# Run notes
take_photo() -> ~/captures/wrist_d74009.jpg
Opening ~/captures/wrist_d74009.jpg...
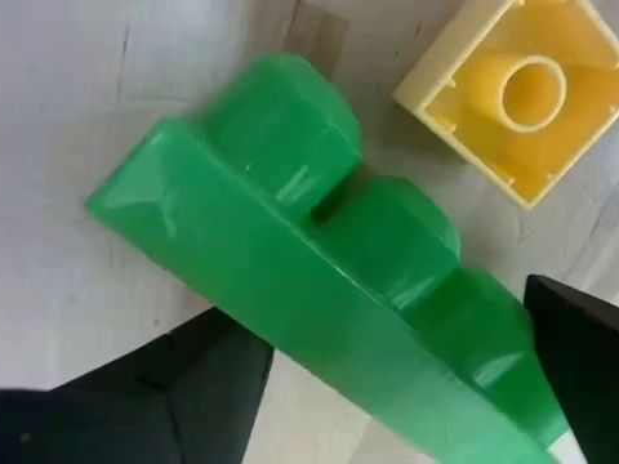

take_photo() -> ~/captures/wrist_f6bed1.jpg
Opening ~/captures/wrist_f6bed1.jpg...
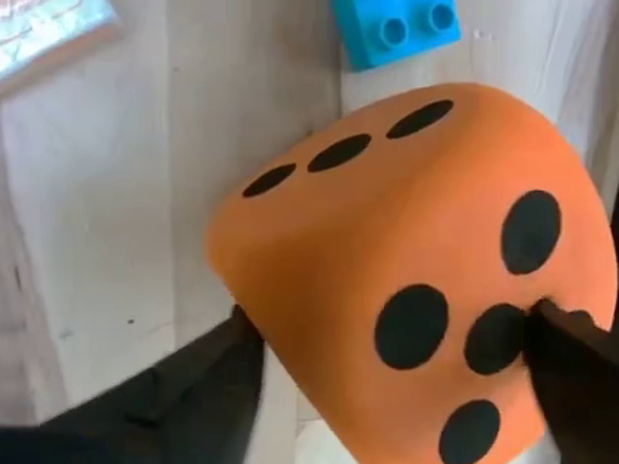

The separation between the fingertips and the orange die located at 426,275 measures 3 centimeters.
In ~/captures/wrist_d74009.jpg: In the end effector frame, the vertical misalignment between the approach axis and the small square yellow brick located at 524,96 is 5 centimeters up.
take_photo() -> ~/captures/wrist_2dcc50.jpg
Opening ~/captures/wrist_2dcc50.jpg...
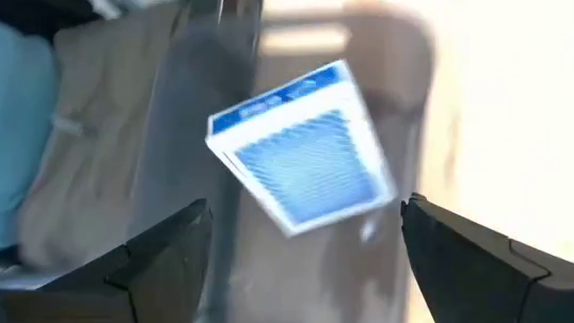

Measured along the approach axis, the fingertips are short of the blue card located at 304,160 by 6 centimeters.
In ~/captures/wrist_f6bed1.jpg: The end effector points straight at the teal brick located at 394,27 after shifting 0 centimeters to the left and 7 centimeters up.
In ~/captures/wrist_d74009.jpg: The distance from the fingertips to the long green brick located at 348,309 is 4 centimeters.
